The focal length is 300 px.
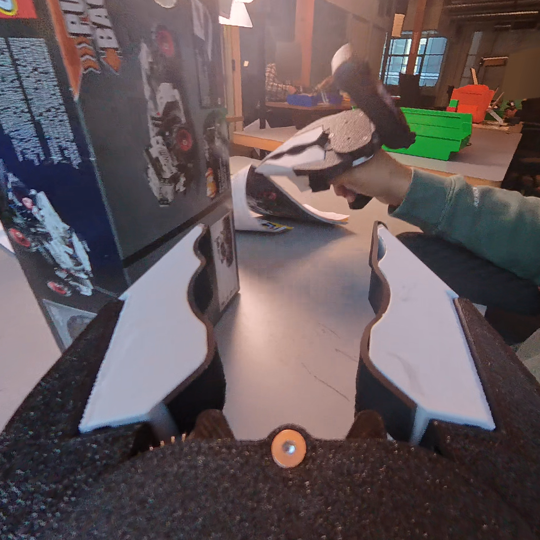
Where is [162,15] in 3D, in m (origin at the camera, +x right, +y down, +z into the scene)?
(-0.057, -0.141, 0.167)

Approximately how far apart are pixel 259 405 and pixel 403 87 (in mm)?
3763

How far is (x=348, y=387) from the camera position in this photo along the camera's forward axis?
0.242m

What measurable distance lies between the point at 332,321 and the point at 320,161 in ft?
0.605

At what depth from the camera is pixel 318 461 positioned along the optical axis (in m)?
0.052

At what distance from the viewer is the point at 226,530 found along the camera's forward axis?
46 millimetres

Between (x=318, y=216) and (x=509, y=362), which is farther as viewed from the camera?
(x=318, y=216)

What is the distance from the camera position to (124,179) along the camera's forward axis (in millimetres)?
167

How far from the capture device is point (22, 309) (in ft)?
1.084

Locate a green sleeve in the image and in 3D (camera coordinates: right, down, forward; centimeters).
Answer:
[502,221], at (28.3, -5.9, 33.4)

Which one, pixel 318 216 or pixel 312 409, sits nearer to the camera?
pixel 312 409

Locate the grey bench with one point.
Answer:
(300, 326)

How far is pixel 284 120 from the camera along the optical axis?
326.4cm

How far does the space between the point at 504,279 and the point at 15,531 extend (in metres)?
0.427

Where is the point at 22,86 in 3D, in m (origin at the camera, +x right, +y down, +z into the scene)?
(-0.106, -0.081, 0.141)

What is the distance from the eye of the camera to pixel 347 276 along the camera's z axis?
37.8 cm

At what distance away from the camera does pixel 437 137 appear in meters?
0.686

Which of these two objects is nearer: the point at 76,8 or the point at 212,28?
the point at 76,8

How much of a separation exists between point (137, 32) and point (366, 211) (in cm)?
49.1
